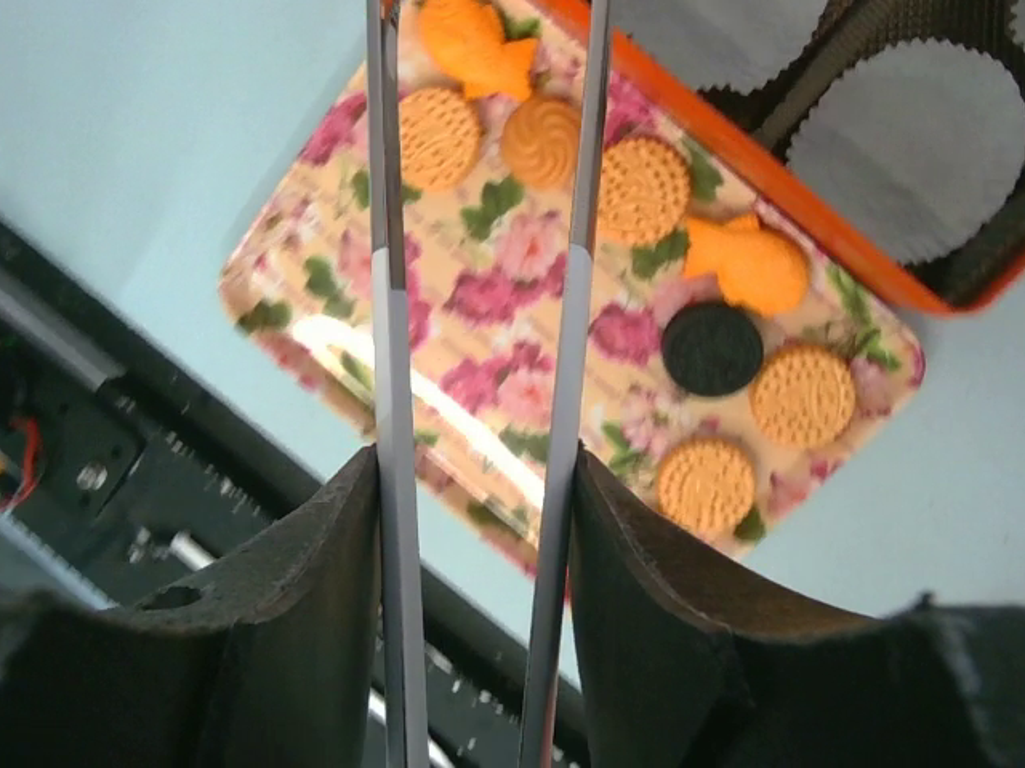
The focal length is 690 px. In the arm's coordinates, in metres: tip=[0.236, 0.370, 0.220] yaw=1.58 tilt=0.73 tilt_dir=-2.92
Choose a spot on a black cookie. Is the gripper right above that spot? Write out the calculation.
Black cookie: at (711, 340)
Going straight down, the gripper lands at: (554, 345)
Gap right in the image: about 0.074 m
Gap up in the image: about 0.005 m
Image right, in the arm's axes = (cos(yaw), sin(yaw)) = (cos(1.58), sin(1.58)) = (-0.009, 1.000)
Image up, in the arm's axes = (-sin(yaw), cos(yaw)) = (-1.000, -0.009)
Move = gap right * image right + gap up * image up = 0.074 * (-0.009, 1.000) + 0.005 * (-1.000, -0.009) = (-0.006, 0.074) m
New position = tip + move = (0.236, 0.370) + (-0.006, 0.074) = (0.230, 0.444) m
Distance to move = sqrt((-0.006)^2 + 0.074^2) = 0.074 m
Lined up (within 0.02 m)? 0.074 >= 0.02, so no
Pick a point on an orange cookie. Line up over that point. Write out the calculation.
Orange cookie: at (801, 396)
Going straight down, the gripper lands at: (554, 345)
Gap right in the image: about 0.117 m
Gap up in the image: about -0.020 m
Image right, in the arm's axes = (cos(yaw), sin(yaw)) = (cos(1.58), sin(1.58)) = (-0.009, 1.000)
Image up, in the arm's axes = (-sin(yaw), cos(yaw)) = (-1.000, -0.009)
Move = gap right * image right + gap up * image up = 0.117 * (-0.009, 1.000) + (-0.020) * (-1.000, -0.009) = (0.019, 0.117) m
New position = tip + move = (0.236, 0.370) + (0.019, 0.117) = (0.255, 0.487) m
Distance to move = sqrt(0.019^2 + 0.117^2) = 0.119 m
Lined up before the move (within 0.02 m)? 0.119 >= 0.02, so no
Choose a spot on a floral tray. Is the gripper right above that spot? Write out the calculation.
Floral tray: at (486, 240)
Going straight down, the gripper lands at: (554, 345)
Gap right in the image: about -0.035 m
Gap up in the image: about 0.051 m
Image right, in the arm's axes = (cos(yaw), sin(yaw)) = (cos(1.58), sin(1.58)) = (-0.009, 1.000)
Image up, in the arm's axes = (-sin(yaw), cos(yaw)) = (-1.000, -0.009)
Move = gap right * image right + gap up * image up = -0.035 * (-0.009, 1.000) + 0.051 * (-1.000, -0.009) = (-0.051, -0.035) m
New position = tip + move = (0.236, 0.370) + (-0.051, -0.035) = (0.185, 0.335) m
Distance to move = sqrt((-0.051)^2 + (-0.035)^2) = 0.062 m
Lined up (within 0.02 m)? 0.062 >= 0.02, so no
